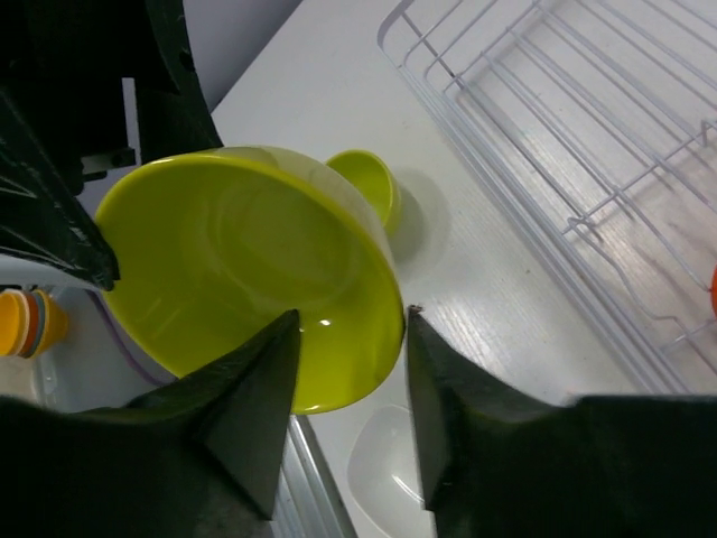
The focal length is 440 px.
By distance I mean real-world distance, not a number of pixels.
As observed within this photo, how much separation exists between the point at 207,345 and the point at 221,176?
72mm

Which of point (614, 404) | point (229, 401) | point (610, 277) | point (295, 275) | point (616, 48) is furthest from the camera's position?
point (616, 48)

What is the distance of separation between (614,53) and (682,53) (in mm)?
49

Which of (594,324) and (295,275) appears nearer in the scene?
(295,275)

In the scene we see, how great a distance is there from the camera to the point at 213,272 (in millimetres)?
189

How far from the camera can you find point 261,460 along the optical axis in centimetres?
9.3

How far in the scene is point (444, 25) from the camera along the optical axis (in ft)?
1.557

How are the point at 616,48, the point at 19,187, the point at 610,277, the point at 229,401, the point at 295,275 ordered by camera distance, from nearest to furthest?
the point at 229,401 → the point at 19,187 → the point at 295,275 → the point at 610,277 → the point at 616,48

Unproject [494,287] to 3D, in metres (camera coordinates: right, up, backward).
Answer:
(0.115, -0.019, -0.397)

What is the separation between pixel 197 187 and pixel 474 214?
30.7 cm

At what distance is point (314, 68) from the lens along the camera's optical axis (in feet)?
1.897

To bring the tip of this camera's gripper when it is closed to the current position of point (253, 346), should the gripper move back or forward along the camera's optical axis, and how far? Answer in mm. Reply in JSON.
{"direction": "back", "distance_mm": 40}

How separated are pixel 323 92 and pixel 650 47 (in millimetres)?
356

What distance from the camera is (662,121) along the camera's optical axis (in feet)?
1.129

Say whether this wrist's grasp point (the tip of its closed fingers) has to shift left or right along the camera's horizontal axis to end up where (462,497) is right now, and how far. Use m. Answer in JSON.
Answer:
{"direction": "right", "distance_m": 0.019}

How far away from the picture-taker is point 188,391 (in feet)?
0.267

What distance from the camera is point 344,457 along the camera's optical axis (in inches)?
17.87

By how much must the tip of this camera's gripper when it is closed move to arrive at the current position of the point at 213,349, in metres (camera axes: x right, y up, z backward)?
(-0.060, -0.016, -0.037)

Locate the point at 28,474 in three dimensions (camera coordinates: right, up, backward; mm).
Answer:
(-27, -17, -35)

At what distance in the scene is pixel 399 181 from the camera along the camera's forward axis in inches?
18.64

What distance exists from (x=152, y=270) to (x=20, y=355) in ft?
2.651

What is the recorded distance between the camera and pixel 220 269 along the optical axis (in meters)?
0.190

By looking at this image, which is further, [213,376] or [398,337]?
[398,337]

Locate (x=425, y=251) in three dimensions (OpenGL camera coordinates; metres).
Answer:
(0.058, 0.015, -0.442)

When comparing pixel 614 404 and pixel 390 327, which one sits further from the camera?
pixel 390 327

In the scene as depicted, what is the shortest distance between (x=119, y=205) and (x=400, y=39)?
0.452 metres

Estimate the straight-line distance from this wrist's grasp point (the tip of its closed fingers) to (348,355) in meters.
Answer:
0.039
